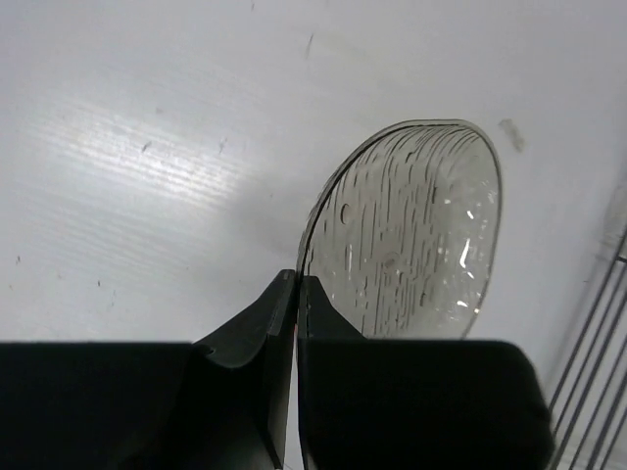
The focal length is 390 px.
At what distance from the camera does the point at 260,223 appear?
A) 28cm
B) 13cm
A

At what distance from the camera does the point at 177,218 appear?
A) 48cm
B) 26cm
B

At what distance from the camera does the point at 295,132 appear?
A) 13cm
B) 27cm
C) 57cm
B

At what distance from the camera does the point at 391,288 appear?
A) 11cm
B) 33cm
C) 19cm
C

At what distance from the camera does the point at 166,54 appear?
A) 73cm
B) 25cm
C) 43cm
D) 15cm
B

